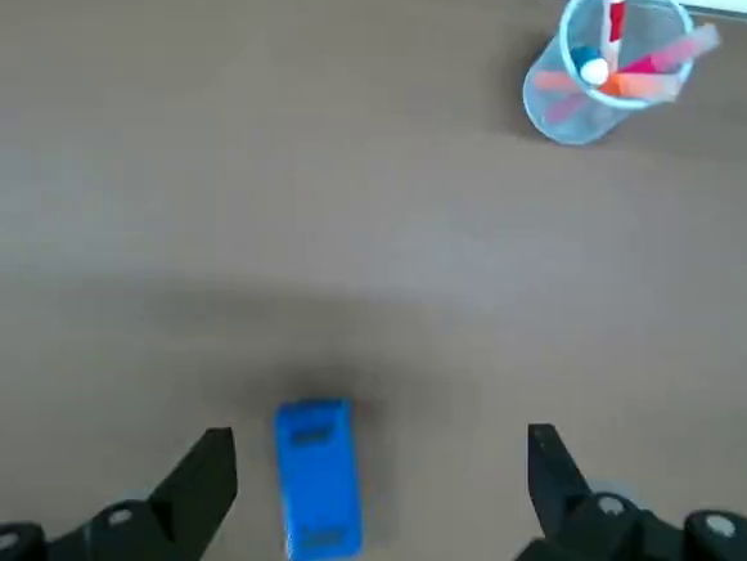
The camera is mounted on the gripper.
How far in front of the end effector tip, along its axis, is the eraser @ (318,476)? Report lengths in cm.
18.3 centimetres
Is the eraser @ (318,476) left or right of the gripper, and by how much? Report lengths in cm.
left by 6.0 centimetres
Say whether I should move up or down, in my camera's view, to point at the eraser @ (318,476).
down
